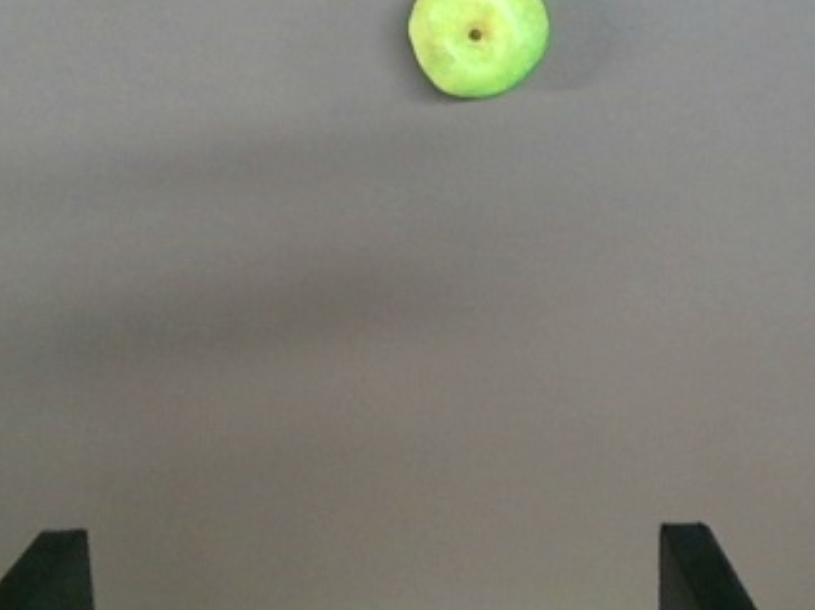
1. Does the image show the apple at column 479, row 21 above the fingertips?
Yes.
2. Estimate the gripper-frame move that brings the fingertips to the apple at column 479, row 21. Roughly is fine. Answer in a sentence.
Travel 0.04 meters to the right, 0.11 meters up and 0.38 meters forward.
